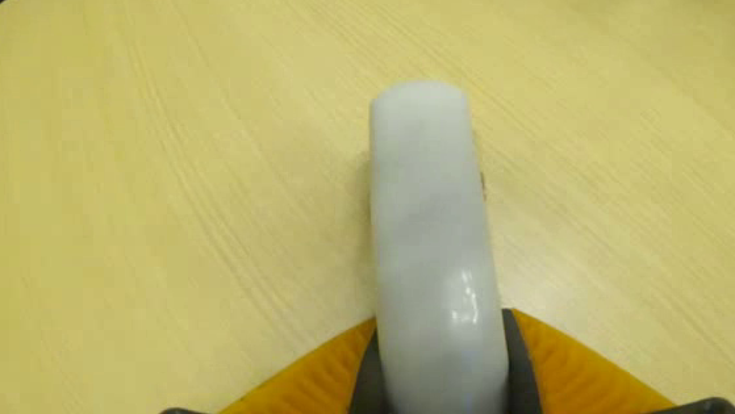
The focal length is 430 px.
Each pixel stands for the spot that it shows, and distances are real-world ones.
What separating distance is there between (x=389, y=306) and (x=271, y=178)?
0.091 metres

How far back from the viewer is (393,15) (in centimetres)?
21.5

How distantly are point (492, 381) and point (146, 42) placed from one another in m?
0.265

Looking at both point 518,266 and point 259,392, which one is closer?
point 259,392

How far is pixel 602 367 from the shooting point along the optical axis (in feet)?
0.318

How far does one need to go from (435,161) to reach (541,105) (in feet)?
0.314

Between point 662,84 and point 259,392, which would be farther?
point 662,84

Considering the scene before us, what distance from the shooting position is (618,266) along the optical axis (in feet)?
0.505

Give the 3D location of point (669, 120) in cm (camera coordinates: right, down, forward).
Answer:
(16.1, -4.7, 17.8)

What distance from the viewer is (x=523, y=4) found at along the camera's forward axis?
21.5cm

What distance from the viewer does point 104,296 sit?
0.542ft

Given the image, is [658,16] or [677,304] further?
[658,16]

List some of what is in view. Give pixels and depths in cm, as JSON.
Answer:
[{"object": "small pale grey broom", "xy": [430, 235], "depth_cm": 11.9}, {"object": "round light wooden table", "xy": [125, 157], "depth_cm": 19.1}]

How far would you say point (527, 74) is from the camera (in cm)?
19.5

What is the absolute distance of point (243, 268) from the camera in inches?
6.58

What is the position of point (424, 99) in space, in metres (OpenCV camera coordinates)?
(0.019, -0.041, 0.136)

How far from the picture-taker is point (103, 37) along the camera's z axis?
22.5 cm

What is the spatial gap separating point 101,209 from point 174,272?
0.058 m
